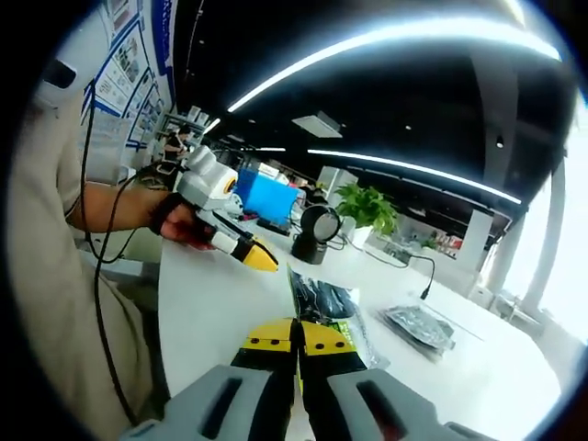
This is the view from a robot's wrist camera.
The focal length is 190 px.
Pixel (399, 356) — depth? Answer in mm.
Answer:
189 millimeters
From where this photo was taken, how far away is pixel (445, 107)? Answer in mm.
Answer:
1710 millimeters
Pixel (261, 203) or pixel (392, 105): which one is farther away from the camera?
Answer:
pixel (392, 105)
